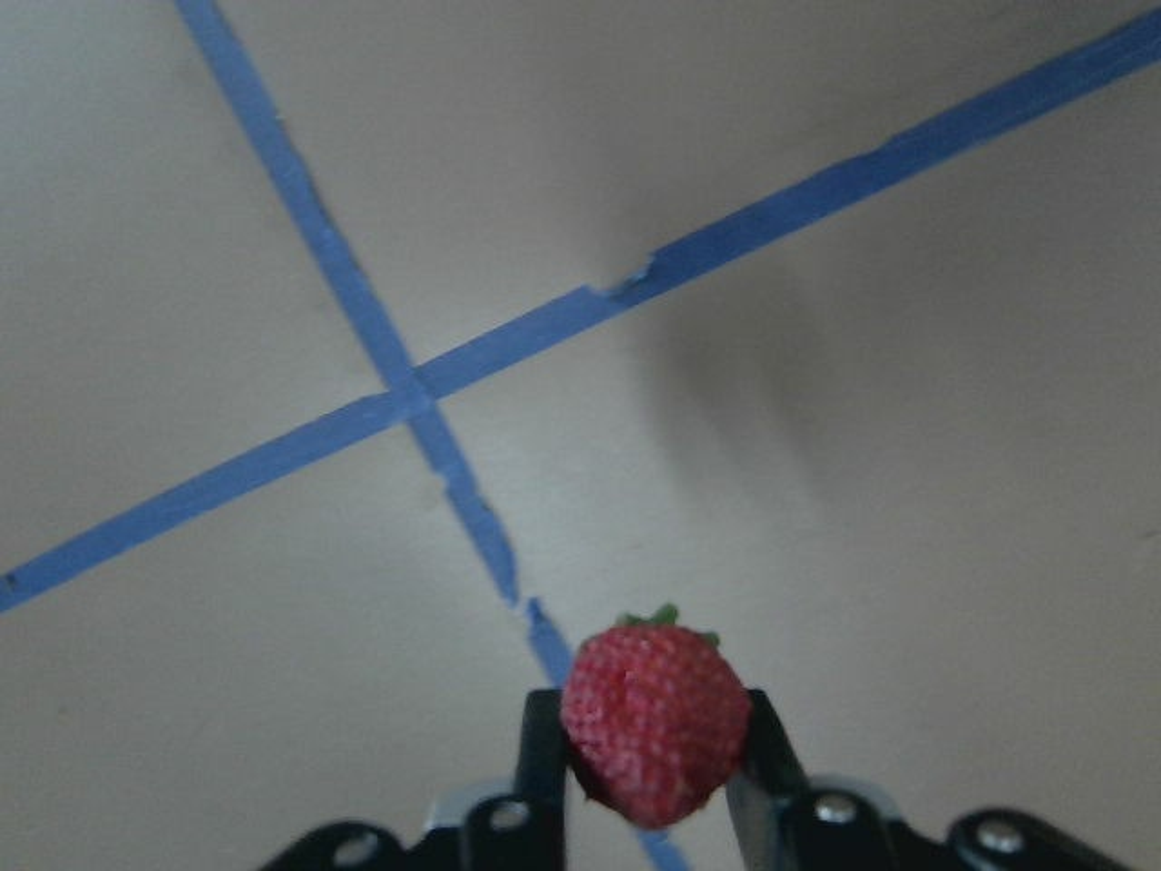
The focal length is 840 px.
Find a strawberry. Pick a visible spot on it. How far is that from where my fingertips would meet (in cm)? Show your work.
Where the fingertips would meet: at (647, 741), depth ≈ 16.0 cm
Strawberry: at (655, 708), depth ≈ 12.9 cm
Forward = object depth - fingertip depth = 12.9 - 16.0 = -3.1 cm
Right of the fingertips ≈ -0.1 cm
Down from the fingertips ≈ -1.6 cm
Distance = √(forward² + right² + down²) = √((-3.1)² + (-0.1)² + (-1.6)²) = 3.5 cm
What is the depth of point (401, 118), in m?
0.20
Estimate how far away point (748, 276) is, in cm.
19.9
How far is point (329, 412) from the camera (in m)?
0.22
